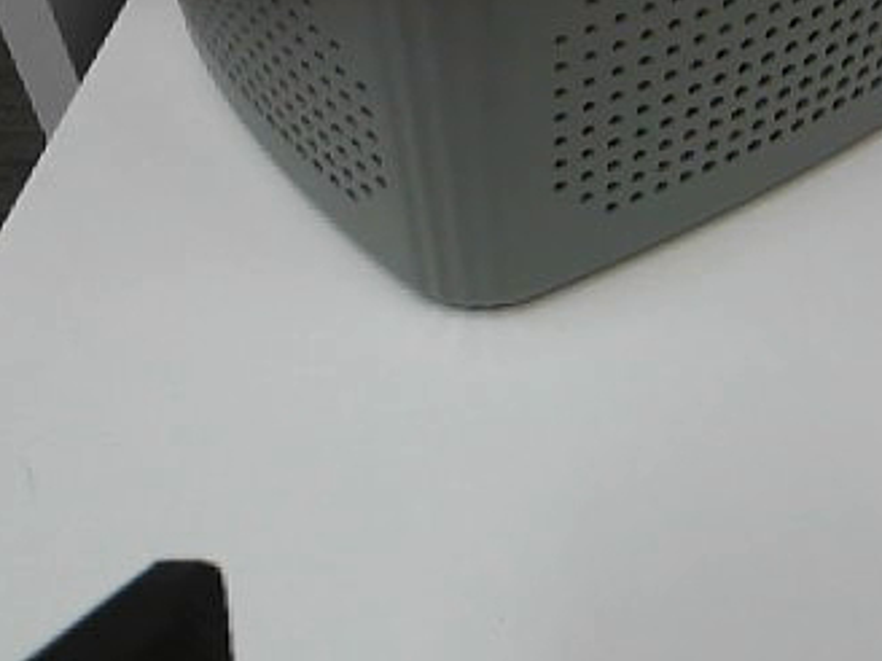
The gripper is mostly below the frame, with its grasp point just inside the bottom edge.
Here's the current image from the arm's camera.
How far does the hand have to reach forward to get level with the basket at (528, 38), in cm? about 28.0 cm
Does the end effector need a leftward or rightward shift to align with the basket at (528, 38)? left
